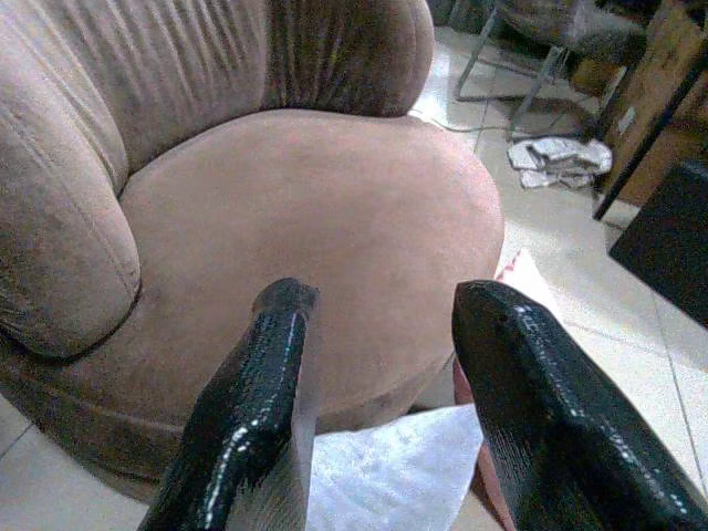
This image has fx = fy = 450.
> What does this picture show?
It shows a brownish upholstered chair with a rounded seat on a pale tiled floor, with two black gripper fingers in front of it.
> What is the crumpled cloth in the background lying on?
It is lying on the tiled floor.
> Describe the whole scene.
A brownish padded chair with a curved back fills much of the view, and two dark gripper fingers reach in from the bottom. A white sheet-like item lies low between the fingers, on a floor of pale tiles. In the background there is a crumpled whitish cloth, the metal legs of another seat and a brown, box-like object.
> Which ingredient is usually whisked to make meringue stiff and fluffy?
Egg whites
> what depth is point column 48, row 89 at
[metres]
0.410 metres
